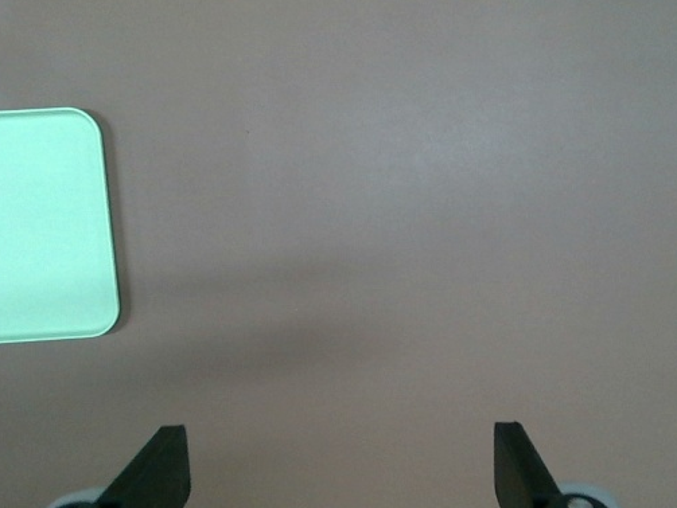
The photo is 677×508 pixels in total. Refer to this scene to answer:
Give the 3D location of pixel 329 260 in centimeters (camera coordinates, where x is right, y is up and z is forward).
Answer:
(-1.0, -0.7, 62.0)

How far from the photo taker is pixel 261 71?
599 millimetres

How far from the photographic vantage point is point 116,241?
0.63 m

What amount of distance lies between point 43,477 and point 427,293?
0.52 m

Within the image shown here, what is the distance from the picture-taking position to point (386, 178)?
60.7 centimetres

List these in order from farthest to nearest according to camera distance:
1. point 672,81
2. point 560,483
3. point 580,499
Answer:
point 560,483 → point 672,81 → point 580,499

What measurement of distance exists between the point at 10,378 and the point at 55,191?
9.21 inches

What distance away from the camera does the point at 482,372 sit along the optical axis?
0.63 meters

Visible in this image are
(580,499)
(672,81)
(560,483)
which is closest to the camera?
(580,499)

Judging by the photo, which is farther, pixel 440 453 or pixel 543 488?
pixel 440 453

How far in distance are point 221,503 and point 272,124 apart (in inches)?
18.42

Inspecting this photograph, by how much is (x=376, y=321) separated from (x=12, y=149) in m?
0.46

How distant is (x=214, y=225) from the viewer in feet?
2.04

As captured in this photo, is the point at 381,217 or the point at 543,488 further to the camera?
the point at 381,217

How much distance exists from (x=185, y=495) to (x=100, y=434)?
581 mm

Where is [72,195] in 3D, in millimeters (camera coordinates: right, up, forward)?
(-307, 68, 621)

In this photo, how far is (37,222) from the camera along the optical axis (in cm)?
62.6

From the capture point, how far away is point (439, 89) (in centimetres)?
59.2

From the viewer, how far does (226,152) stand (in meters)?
0.61

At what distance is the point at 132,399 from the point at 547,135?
0.59 meters

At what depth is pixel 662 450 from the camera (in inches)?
24.83

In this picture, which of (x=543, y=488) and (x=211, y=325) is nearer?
(x=543, y=488)

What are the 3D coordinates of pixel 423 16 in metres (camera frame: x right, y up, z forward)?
(0.097, 0.273, 0.584)
